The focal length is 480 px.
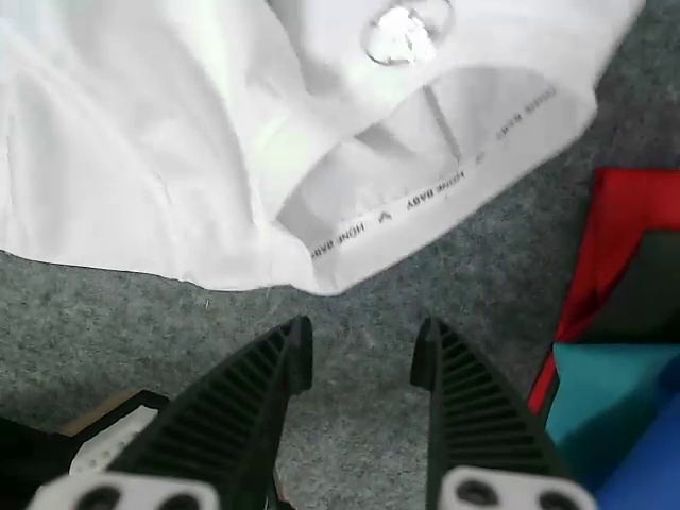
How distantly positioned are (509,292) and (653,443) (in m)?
0.092

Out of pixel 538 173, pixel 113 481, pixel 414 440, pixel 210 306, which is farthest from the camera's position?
pixel 414 440

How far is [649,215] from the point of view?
0.195 meters

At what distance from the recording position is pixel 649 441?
6.20 inches

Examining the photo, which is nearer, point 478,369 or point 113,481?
point 113,481

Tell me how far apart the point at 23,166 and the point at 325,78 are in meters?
0.136

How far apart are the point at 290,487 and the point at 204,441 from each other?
224 mm

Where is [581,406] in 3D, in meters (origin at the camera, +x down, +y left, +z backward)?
(0.062, -0.096, -0.198)

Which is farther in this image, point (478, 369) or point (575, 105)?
point (575, 105)

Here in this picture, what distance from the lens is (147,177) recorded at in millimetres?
210

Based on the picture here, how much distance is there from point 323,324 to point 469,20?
149 mm

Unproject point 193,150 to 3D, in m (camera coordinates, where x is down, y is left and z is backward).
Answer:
(-0.045, 0.067, -0.205)

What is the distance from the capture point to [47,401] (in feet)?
0.851

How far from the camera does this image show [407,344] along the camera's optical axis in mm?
246

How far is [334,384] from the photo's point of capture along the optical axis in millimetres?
255

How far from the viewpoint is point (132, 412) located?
0.258 metres

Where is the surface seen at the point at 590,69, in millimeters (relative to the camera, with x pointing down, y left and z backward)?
(-74, -96, -192)

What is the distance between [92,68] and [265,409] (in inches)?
6.52

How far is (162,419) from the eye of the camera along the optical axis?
8.9 cm

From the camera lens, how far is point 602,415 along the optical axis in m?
0.193

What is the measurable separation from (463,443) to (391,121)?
145mm

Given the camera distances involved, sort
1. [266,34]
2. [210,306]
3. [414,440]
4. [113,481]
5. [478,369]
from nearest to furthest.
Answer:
[113,481], [478,369], [266,34], [210,306], [414,440]

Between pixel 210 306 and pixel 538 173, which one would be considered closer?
pixel 538 173
